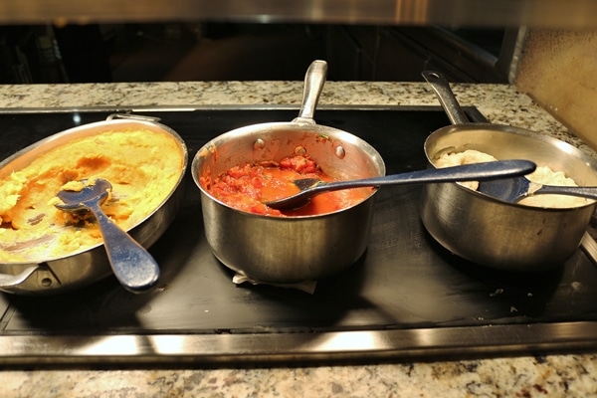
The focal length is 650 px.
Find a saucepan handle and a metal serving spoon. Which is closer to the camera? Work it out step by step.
Saucepan handle: pixel (311, 91), depth ≈ 79.7 cm
Metal serving spoon: pixel (408, 178), depth ≈ 57.9 cm
Comparison: 57.9 < 79.7
Answer: metal serving spoon
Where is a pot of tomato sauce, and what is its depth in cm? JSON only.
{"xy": [271, 178], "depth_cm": 70.3}
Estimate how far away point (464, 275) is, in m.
0.635
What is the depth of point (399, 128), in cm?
89.9
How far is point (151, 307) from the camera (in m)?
0.593
